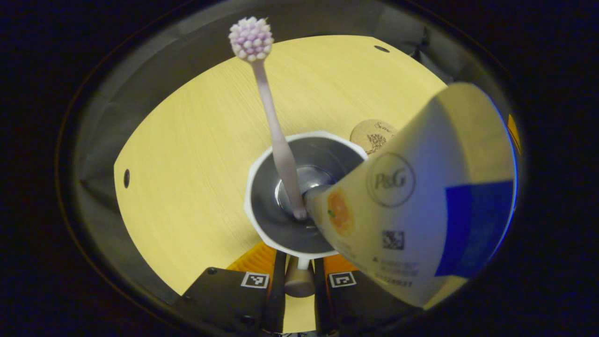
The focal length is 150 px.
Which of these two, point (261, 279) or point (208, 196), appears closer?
point (261, 279)

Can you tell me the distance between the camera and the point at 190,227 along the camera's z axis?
195 mm

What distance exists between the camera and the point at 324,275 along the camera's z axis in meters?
0.070

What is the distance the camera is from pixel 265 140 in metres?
0.220

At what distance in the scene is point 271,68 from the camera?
25.4cm

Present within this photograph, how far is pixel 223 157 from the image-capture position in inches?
8.52

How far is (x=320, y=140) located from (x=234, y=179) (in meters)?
0.158

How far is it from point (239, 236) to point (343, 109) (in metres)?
0.288

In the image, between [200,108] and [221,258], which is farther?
[200,108]

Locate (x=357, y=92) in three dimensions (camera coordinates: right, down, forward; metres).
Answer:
(0.111, -0.169, 0.233)

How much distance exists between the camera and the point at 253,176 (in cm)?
9.1

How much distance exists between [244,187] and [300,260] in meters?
0.152

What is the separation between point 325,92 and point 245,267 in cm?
29.8

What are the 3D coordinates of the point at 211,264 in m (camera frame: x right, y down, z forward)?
(-0.161, 0.194, 0.180)

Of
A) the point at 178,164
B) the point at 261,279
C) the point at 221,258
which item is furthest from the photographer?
the point at 178,164

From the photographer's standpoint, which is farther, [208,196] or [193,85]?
[193,85]

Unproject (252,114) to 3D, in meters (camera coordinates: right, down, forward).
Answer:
(-0.081, -0.108, 0.230)

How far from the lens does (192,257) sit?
0.596 ft

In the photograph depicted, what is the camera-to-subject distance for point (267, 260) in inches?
3.46

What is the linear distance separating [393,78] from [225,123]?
39.8 cm

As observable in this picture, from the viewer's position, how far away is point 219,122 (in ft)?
0.754

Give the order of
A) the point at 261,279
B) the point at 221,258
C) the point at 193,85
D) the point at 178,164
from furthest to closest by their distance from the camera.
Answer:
1. the point at 193,85
2. the point at 178,164
3. the point at 221,258
4. the point at 261,279

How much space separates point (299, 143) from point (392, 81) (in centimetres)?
33.6
